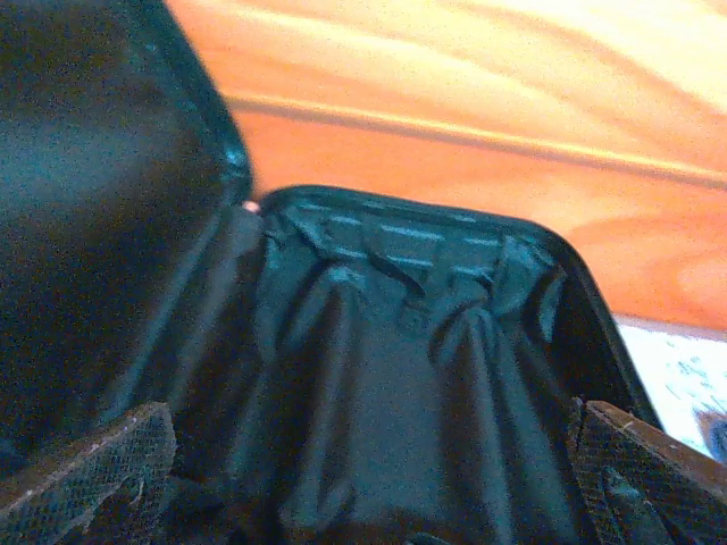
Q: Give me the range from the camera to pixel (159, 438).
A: 9.0 centimeters from the camera.
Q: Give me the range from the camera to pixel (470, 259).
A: 47.7 centimeters from the camera.
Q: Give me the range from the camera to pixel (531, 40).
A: 38.9 centimeters from the camera.
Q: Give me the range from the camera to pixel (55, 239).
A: 24.8 centimeters from the camera.
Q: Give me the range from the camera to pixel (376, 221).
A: 46.8 centimeters from the camera.
